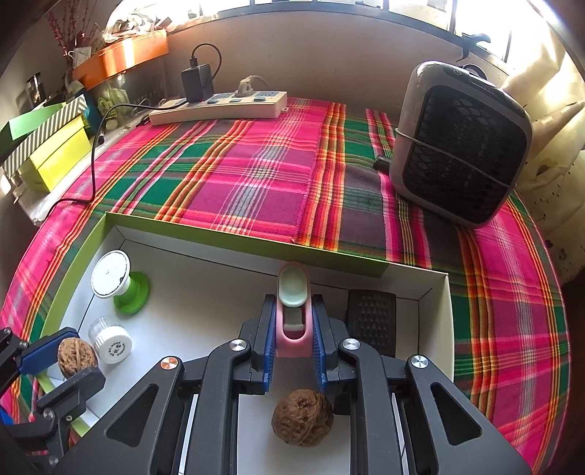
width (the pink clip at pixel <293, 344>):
0.7 in
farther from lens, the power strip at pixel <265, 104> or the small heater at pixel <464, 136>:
the power strip
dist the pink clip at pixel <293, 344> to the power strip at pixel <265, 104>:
12.1 in
